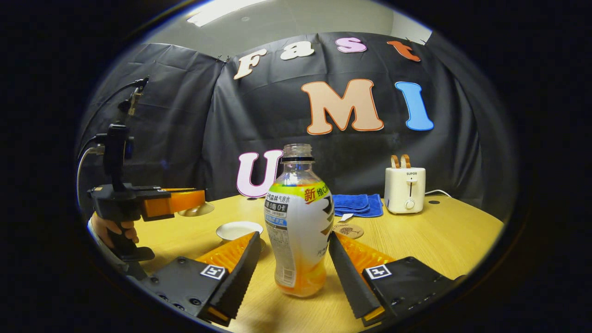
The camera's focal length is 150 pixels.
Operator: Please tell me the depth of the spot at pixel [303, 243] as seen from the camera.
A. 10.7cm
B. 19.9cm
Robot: A
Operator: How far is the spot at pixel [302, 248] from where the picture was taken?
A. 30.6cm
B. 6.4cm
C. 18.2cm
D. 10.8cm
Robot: D
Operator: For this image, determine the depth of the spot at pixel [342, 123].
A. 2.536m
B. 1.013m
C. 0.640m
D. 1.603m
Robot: C
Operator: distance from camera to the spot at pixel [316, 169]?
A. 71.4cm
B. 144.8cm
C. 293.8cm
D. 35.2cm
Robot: A
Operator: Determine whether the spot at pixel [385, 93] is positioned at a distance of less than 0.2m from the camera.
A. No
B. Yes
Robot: A
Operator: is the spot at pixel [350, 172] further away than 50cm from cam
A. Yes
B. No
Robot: A
